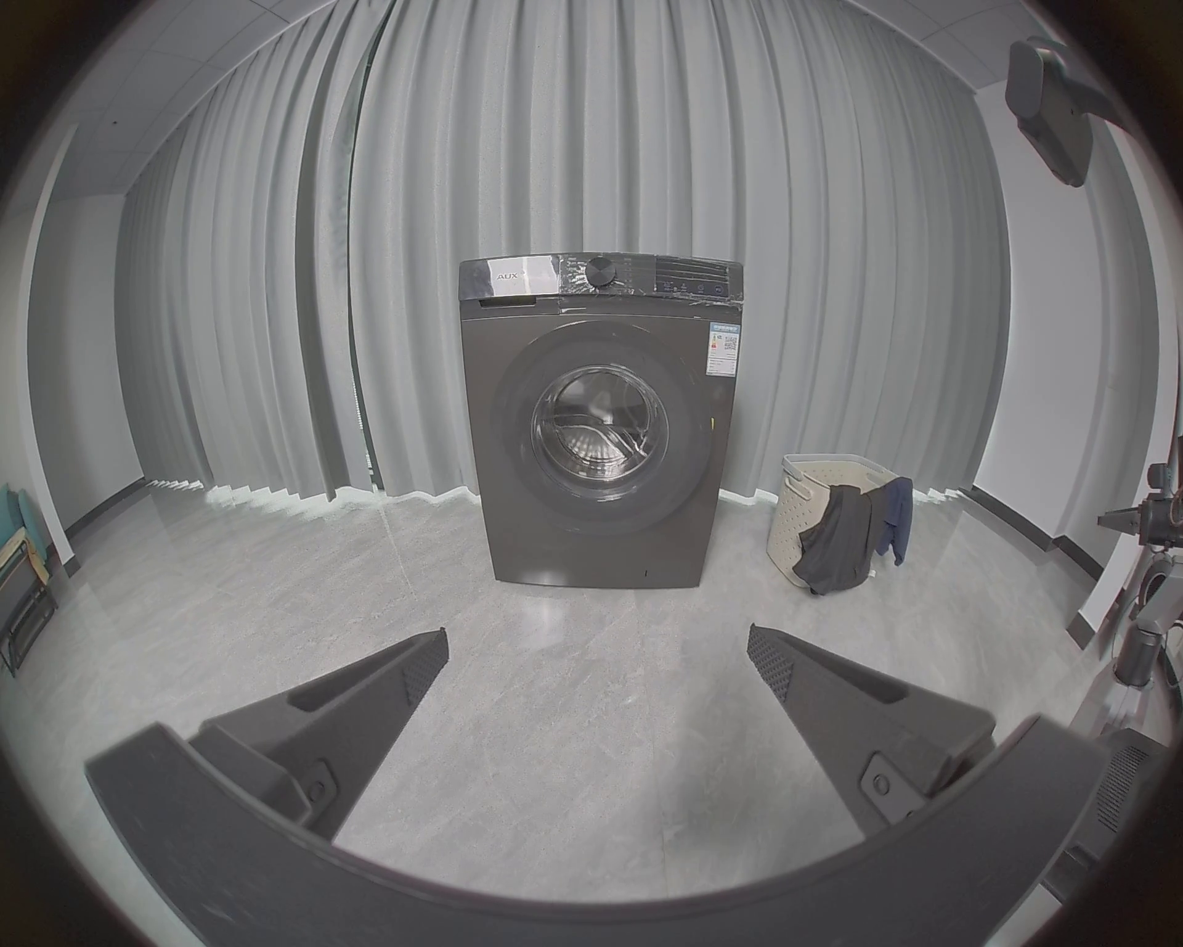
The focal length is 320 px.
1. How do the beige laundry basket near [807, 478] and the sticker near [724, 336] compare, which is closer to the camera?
That's the sticker.
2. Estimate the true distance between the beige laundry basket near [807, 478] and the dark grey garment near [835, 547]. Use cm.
approx 20.0 cm
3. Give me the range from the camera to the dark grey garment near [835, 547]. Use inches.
The dark grey garment near [835, 547] sits about 26.9 in away.
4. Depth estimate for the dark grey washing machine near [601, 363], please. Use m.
Maybe 0.612 m.
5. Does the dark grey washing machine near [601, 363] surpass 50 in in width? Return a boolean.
false
